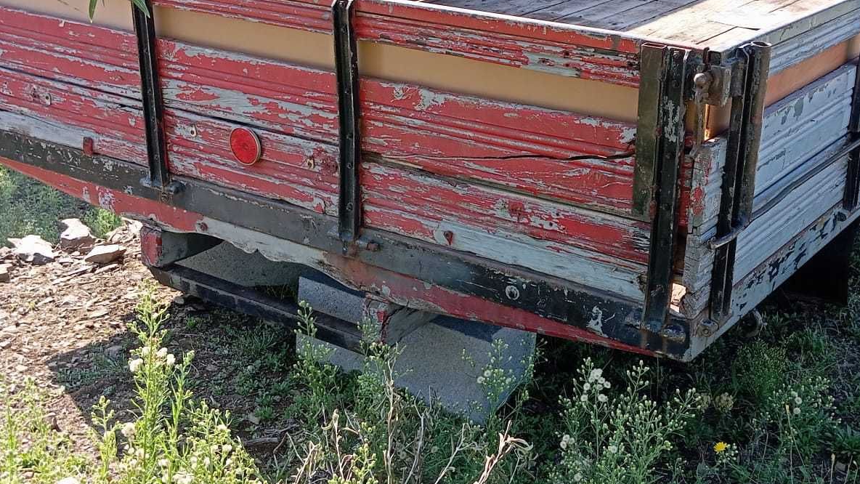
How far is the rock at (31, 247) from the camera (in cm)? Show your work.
Edges: (12, 250), (54, 250)
True size ≈ 17.7 cm
Size in pixels = 54 − 12 = 42 px
Focal length ≈ 1140 px
Depth = focal length × true size ÷ size in pixels = 1140 × 17.7 ÷ 42 = 480.4 cm
